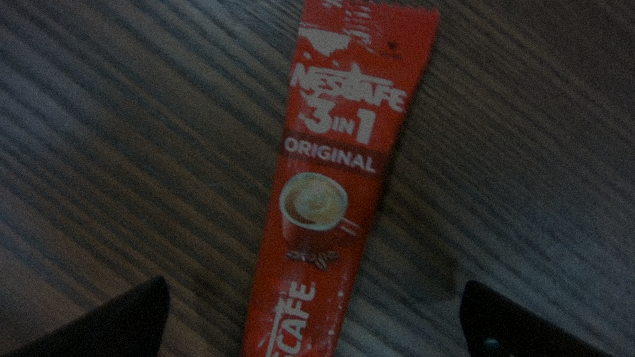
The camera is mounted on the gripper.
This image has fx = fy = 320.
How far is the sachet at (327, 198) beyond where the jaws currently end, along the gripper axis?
0.6cm
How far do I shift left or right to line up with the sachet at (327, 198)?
0.4cm right
